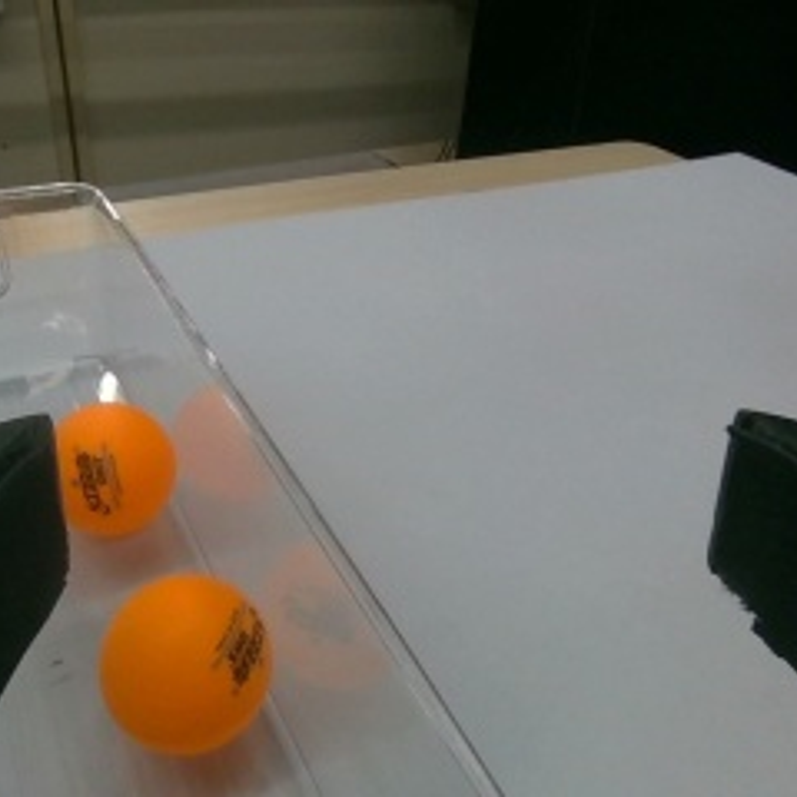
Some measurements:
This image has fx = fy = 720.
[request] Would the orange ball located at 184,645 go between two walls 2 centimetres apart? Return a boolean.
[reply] False
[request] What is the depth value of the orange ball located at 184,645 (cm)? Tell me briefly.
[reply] 15.5 centimetres, roughly.
